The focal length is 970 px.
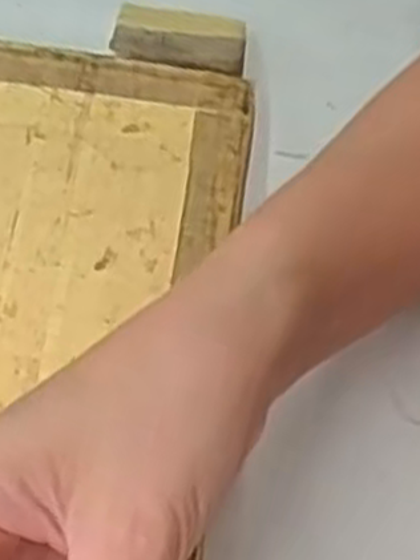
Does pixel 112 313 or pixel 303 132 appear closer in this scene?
pixel 112 313

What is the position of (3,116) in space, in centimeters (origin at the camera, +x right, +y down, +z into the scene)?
(-7.9, -6.2, 37.7)

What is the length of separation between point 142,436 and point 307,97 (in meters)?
0.233

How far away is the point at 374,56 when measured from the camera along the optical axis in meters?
0.438

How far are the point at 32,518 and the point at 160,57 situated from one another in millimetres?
236

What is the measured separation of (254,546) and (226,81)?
191 mm

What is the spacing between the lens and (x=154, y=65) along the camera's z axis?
405 mm

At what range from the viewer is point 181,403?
22.7cm

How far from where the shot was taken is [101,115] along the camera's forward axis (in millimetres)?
384

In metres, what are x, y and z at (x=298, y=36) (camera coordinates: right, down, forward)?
(0.037, -0.104, 0.443)

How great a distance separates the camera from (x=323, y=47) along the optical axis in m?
0.439

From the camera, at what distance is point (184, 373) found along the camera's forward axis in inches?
9.12

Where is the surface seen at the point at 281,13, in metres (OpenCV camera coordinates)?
(0.030, -0.115, 0.448)

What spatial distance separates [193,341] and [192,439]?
26mm

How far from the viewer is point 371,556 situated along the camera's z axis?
12.07 inches

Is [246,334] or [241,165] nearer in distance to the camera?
[246,334]

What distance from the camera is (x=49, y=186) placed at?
359mm

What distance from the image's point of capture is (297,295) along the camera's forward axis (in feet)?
0.842

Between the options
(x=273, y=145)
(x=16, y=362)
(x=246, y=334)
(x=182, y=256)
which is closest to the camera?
(x=246, y=334)

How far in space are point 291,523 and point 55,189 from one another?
0.147 m

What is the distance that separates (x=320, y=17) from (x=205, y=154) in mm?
107

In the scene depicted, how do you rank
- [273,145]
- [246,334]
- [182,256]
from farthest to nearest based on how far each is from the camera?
[273,145] > [182,256] > [246,334]
